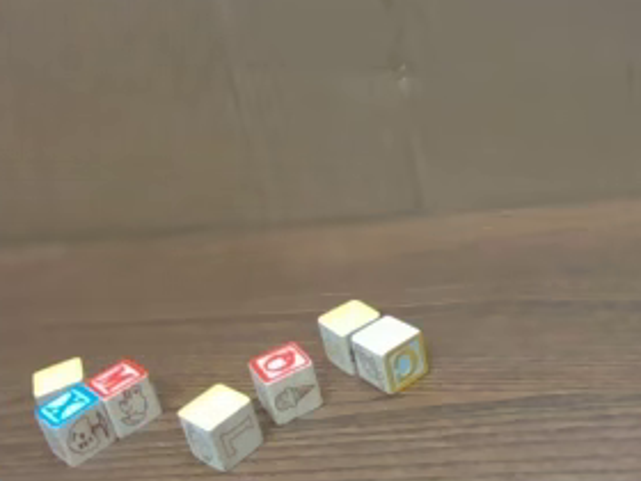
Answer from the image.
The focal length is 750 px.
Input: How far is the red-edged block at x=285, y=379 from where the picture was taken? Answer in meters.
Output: About 0.415 m from the camera.
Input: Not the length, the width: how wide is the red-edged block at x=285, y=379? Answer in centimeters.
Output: I'd say 3.2 cm.
